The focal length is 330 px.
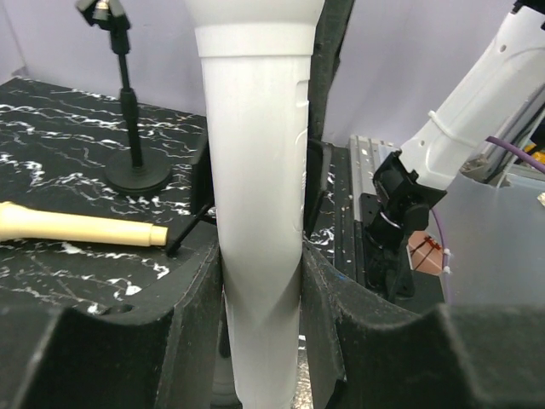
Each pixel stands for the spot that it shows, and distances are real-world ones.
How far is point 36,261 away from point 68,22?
507 millimetres

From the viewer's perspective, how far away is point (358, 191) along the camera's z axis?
2.023 feet

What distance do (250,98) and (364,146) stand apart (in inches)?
26.57

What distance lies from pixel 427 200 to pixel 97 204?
18.47 inches

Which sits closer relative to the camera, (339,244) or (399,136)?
(339,244)

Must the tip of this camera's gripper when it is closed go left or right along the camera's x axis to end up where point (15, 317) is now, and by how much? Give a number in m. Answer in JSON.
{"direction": "left", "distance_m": 0.023}

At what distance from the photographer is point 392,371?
0.158 ft

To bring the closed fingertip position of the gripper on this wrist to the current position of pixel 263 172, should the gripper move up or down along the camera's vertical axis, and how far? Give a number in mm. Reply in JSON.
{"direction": "up", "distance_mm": 29}

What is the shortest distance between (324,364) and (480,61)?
385 millimetres

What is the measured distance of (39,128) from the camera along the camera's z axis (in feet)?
1.98

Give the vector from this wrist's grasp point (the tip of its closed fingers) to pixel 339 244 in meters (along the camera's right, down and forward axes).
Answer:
(0.116, 0.039, 0.372)

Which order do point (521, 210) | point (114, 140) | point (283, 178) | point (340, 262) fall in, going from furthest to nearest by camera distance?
point (521, 210) > point (114, 140) > point (340, 262) > point (283, 178)

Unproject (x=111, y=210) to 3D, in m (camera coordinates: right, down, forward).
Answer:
(-0.230, 0.004, 0.495)

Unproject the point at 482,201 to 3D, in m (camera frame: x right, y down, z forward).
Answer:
(0.428, -0.011, 0.654)

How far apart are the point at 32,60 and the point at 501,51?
0.86 m

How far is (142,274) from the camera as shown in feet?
1.41

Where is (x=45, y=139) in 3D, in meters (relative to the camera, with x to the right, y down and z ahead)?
(-0.390, -0.120, 0.583)

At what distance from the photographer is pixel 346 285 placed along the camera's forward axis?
0.09 m

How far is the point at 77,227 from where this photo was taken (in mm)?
427

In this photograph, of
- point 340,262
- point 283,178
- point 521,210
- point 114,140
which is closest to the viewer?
point 283,178

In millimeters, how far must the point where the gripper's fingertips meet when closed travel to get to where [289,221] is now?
36

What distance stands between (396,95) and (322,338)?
680 millimetres

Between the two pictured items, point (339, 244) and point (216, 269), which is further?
point (339, 244)

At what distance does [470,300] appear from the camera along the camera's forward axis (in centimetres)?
48.1

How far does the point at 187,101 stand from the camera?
2.340ft

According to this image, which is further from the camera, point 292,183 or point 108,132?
point 108,132

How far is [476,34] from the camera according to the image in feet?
1.88
